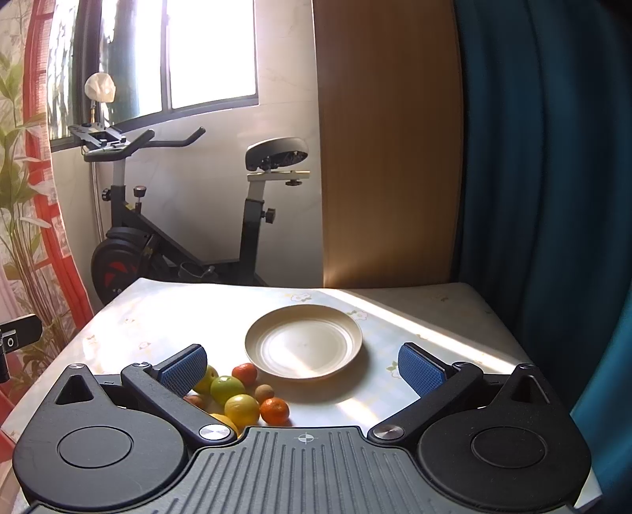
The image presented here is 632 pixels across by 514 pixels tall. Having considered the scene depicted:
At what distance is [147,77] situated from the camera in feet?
3.729

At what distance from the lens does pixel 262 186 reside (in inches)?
37.28

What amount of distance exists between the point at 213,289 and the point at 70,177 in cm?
112.7

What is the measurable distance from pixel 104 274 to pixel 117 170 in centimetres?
50.1

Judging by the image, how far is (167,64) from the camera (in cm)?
108.8

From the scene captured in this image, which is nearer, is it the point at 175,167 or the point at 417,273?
the point at 417,273

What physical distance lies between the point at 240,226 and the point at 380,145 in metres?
0.883

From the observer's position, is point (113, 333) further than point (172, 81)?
No

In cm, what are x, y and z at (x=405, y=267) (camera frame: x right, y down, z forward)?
(24.1, -2.6, 67.5)

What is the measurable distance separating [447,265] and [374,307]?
0.237 m

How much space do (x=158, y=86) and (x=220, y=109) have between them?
0.471m

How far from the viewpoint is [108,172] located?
1248mm

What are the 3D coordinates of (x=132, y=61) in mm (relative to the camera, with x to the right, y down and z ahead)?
(-948, -1196, 1087)

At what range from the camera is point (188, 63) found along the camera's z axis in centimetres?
110.2

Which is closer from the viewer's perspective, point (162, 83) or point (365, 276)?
point (365, 276)

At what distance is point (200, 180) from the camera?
1.238 m

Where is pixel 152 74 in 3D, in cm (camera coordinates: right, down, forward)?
(-80.2, -107.7, 112.7)

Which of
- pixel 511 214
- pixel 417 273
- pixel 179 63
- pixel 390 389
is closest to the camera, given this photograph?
pixel 390 389

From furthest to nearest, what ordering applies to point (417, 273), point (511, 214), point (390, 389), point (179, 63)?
point (179, 63) > point (417, 273) > point (511, 214) > point (390, 389)

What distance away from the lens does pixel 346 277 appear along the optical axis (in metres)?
0.703

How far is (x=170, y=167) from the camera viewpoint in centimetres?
121.8

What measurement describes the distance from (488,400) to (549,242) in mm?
511

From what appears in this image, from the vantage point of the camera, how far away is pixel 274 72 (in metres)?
1.000
